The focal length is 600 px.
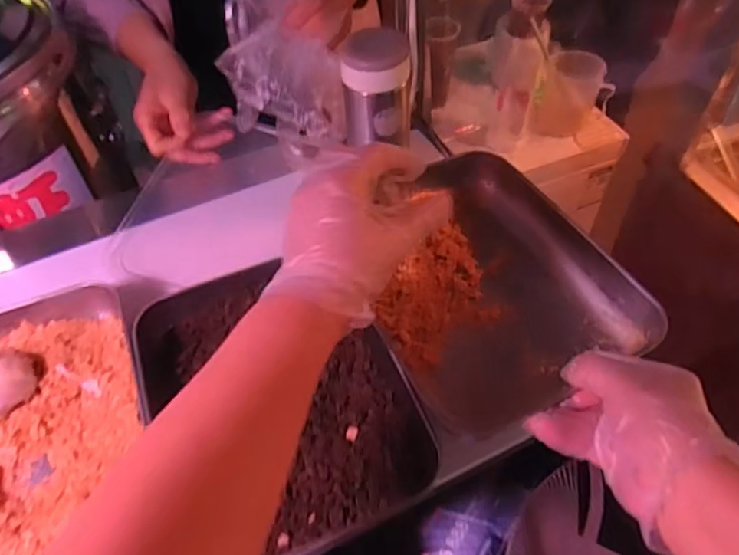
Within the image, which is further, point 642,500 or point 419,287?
point 419,287

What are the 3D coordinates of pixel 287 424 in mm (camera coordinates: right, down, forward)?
(-41, 73, 298)

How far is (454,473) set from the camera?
433 millimetres

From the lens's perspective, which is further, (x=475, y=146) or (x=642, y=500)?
(x=475, y=146)

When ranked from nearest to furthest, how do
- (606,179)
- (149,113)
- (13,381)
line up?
(13,381)
(149,113)
(606,179)

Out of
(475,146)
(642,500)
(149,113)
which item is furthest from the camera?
(475,146)

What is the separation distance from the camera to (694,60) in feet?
2.855

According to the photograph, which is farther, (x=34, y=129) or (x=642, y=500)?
(x=34, y=129)

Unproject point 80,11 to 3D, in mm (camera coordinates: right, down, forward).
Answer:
(-388, -358, 801)

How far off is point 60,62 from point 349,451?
60.7 cm

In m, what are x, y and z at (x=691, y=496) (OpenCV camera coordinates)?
(0.166, 0.113, 0.308)

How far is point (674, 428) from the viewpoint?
0.324 metres

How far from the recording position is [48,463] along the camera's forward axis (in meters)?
0.491

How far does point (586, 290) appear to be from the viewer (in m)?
0.500

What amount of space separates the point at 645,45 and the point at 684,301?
627 mm

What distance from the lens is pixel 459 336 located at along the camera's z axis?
1.604 ft

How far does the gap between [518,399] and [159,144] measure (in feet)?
1.696

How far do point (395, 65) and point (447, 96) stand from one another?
2.861 feet

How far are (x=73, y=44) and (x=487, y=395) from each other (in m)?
0.668

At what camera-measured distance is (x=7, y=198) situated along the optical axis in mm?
705

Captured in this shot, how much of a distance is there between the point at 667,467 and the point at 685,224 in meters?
0.717

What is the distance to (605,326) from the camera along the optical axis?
1.574ft

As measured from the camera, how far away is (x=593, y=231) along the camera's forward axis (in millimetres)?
1418
